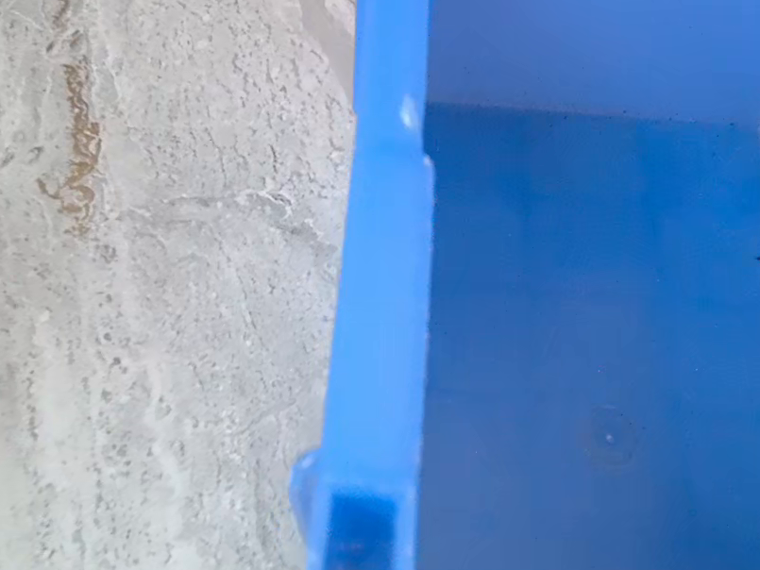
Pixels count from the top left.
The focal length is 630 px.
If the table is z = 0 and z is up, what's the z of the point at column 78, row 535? approximately 0 mm
